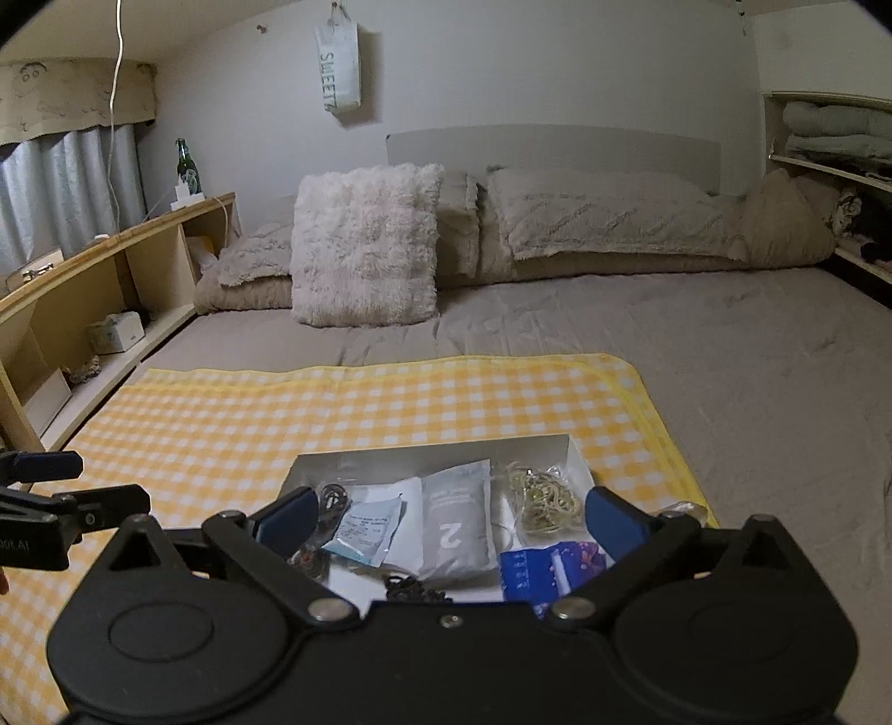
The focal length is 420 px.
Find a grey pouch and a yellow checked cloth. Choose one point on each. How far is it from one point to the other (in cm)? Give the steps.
Grey pouch: at (457, 525), depth: about 37.2 cm
Yellow checked cloth: at (278, 412), depth: about 62.3 cm
Difference across the image: about 29.6 cm
Depth difference = 62.3 - 37.2 = 25.1 cm
Straight-line distance = sqrt(difference across the image^2 + depth difference^2) = sqrt(29.6^2 + 25.1^2) = 38.8 cm
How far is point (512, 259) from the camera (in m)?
0.96
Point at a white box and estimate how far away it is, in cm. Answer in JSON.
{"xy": [577, 457], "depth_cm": 41.6}
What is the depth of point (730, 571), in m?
0.06
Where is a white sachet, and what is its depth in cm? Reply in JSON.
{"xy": [365, 527], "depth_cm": 40.0}
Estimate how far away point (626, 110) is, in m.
1.04
